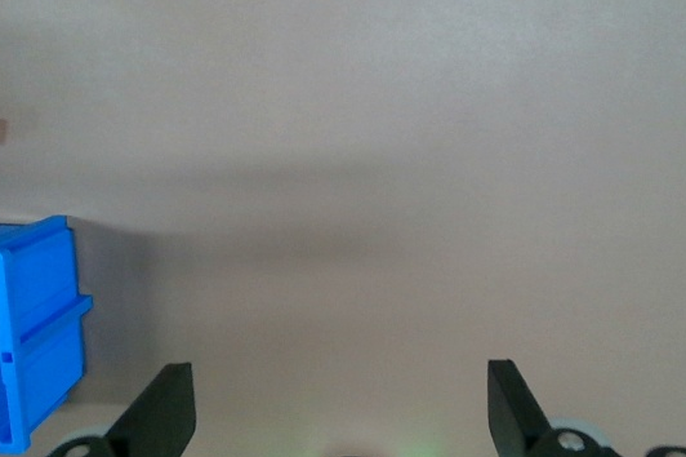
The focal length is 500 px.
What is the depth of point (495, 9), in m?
0.601
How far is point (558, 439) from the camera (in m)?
0.104
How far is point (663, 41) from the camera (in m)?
0.599
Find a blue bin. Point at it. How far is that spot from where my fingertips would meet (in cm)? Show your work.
Where the fingertips would meet: at (341, 368), depth ≈ 16.4 cm
Blue bin: at (23, 307), depth ≈ 58.0 cm
Forward = object depth − fingertip depth = 58.0 − 16.4 = 41.6 cm
Right of the fingertips ≈ -40.1 cm
Down from the fingertips ≈ 8.3 cm
Total distance = √(forward² + right² + down²) = √(41.6² + (-40.1)² + 8.3²) = 58.4 cm
